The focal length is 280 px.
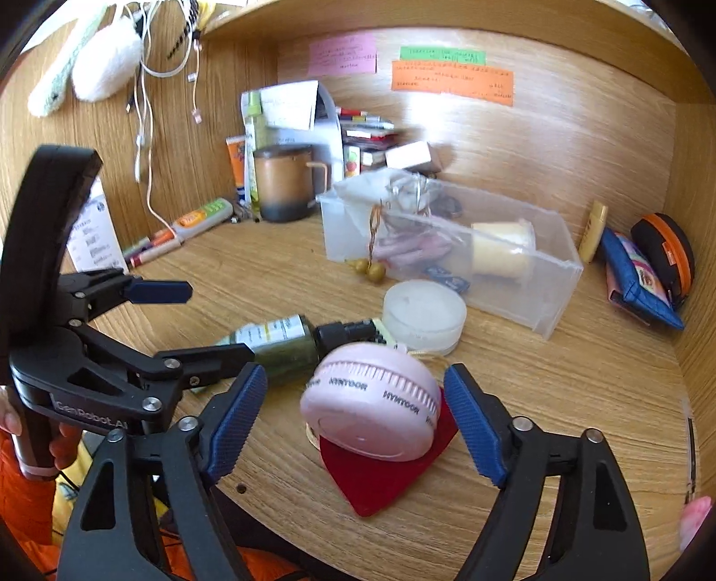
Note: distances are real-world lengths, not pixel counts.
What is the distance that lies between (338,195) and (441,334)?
0.151 m

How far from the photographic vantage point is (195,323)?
0.738 ft

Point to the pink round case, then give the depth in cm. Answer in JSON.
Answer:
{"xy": [372, 402], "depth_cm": 9.4}

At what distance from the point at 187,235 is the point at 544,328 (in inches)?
18.71

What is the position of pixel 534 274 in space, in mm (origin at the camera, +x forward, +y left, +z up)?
(189, -146, 18)

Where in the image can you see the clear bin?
(515,286)

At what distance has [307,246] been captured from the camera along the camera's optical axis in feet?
1.117

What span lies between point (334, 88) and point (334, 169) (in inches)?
8.24

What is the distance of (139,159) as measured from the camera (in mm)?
288

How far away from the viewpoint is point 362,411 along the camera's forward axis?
9.5 cm

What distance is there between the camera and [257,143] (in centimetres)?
38.1

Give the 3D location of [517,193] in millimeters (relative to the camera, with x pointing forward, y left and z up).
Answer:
(379, -275, 173)

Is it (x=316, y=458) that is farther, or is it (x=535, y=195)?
(x=535, y=195)

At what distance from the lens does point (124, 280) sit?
14.7 cm

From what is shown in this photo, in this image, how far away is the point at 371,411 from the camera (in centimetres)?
9.4

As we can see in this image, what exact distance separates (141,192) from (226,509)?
436 mm

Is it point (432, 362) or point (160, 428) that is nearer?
point (160, 428)

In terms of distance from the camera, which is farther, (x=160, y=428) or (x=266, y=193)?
(x=266, y=193)

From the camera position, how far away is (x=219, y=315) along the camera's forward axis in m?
0.235
